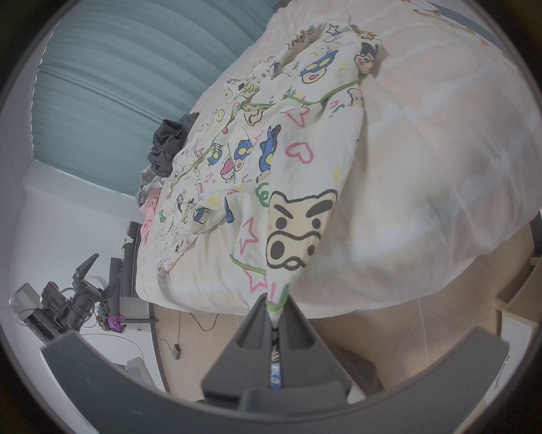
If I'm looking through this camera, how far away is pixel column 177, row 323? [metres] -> ~1.057 m
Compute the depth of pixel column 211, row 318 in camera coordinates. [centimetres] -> ~82.4 cm
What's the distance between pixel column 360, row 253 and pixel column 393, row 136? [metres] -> ~0.088 m
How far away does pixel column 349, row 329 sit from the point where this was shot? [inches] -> ~14.9 in
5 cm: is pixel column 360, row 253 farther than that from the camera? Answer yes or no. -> yes
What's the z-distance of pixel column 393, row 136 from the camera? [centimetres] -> ~7.7 cm
